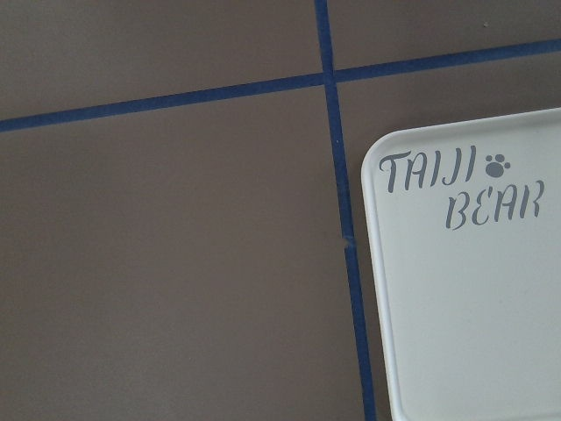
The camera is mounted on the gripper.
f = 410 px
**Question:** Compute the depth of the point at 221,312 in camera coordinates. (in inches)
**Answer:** 13.9

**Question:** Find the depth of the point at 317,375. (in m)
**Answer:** 0.353

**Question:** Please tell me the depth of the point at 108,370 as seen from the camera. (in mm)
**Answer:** 362

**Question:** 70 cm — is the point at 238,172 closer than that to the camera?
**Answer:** Yes.

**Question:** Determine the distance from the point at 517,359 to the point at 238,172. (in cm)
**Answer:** 28.2

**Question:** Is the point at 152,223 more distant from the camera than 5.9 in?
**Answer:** Yes.

